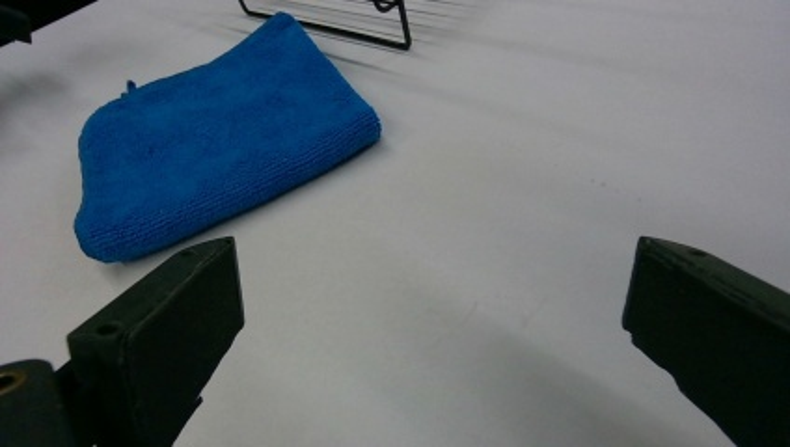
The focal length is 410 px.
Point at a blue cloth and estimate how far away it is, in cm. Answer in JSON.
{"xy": [215, 136], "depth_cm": 23.6}
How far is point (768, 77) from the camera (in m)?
0.20
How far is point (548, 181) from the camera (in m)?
0.18
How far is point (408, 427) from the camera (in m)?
0.13
